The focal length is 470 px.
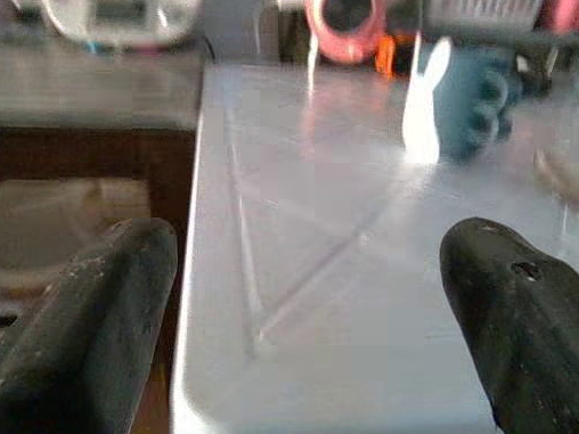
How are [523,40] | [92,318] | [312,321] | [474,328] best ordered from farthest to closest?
1. [523,40]
2. [312,321]
3. [474,328]
4. [92,318]

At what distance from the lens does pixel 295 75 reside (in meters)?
0.763

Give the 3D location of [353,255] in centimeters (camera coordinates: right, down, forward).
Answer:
(3.5, 2.1, 25.2)

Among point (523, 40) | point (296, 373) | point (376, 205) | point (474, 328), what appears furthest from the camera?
point (523, 40)

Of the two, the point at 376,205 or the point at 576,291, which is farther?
the point at 376,205

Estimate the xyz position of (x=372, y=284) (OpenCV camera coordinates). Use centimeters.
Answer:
(4.1, 3.3, 23.0)

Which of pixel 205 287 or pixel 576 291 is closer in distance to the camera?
pixel 576 291

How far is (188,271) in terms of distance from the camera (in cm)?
23.3

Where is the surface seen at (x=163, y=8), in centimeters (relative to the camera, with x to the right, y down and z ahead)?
(-23.0, -38.1, 83.7)

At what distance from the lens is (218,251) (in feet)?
0.817

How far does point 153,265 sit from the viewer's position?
88 mm

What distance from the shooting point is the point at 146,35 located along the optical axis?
824 millimetres

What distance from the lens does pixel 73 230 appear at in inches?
41.40

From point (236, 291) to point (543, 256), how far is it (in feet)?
0.519

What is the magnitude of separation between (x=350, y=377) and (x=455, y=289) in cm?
8.9

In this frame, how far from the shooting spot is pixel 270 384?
6.53 inches

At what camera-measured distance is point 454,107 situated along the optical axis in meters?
0.378

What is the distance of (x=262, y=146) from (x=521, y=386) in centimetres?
36.2

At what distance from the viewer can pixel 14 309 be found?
89.5 centimetres

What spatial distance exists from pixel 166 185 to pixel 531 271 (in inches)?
21.60

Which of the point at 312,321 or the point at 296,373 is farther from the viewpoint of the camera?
the point at 312,321

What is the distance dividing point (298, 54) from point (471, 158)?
2.397 ft

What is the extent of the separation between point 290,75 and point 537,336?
73.7cm
